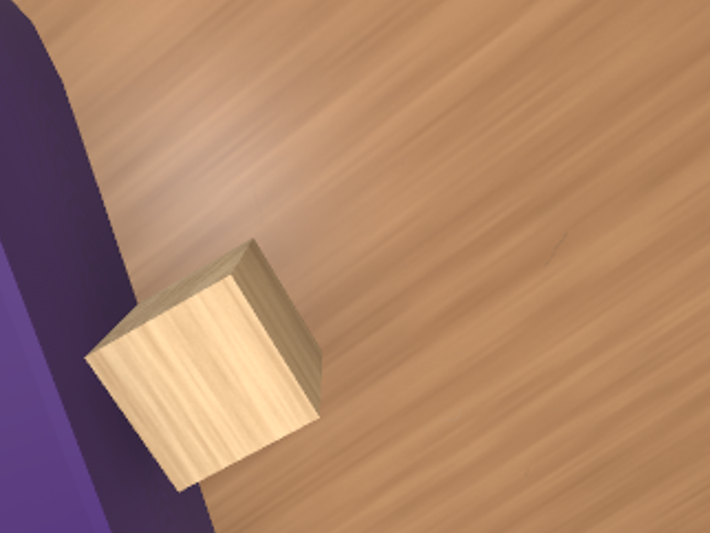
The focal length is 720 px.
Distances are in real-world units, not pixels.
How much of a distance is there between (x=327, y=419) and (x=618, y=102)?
12.5cm

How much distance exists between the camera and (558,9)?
0.657 feet

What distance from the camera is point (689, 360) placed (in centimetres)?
22.3

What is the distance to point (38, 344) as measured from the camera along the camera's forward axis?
0.482 feet

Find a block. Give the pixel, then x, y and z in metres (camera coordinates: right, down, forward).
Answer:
(212, 366), at (-0.033, 0.024, 0.168)

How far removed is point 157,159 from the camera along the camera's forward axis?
20.5cm

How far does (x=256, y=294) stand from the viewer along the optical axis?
0.178 metres

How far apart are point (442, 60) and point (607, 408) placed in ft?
0.384

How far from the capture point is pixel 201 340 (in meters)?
0.166

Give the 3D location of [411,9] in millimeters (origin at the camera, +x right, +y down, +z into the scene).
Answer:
(15, -69, 199)

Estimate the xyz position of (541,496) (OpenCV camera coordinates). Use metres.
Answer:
(0.060, 0.074, 0.231)

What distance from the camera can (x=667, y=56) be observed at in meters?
0.204

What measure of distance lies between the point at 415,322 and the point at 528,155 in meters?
0.058

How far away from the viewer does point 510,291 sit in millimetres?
216
